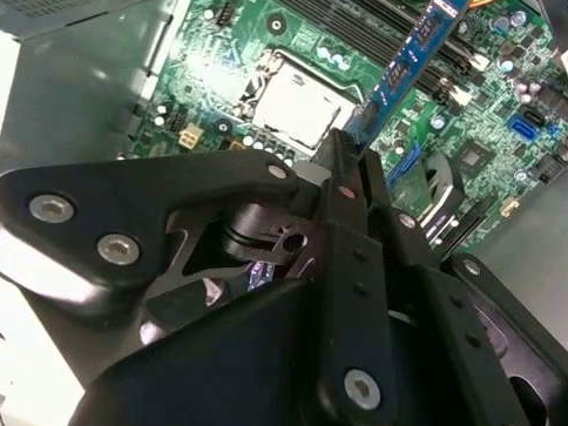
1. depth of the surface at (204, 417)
about 0.06 m
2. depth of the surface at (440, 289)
about 0.10 m
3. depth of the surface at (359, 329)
about 0.08 m
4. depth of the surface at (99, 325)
about 0.08 m
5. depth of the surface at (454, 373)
about 0.08 m
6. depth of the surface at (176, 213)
about 0.09 m
